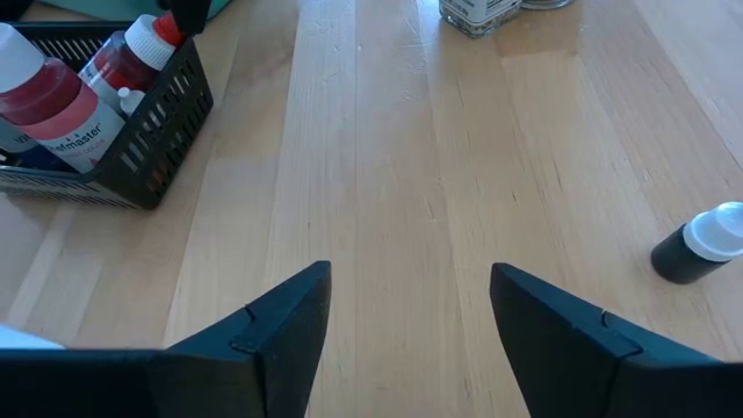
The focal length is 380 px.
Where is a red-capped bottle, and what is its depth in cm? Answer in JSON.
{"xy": [128, 64], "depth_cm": 20.3}
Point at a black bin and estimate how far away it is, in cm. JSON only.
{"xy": [128, 181], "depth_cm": 19.2}
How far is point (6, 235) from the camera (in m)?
0.226
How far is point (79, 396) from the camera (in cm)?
3.6
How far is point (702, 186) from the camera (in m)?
0.178
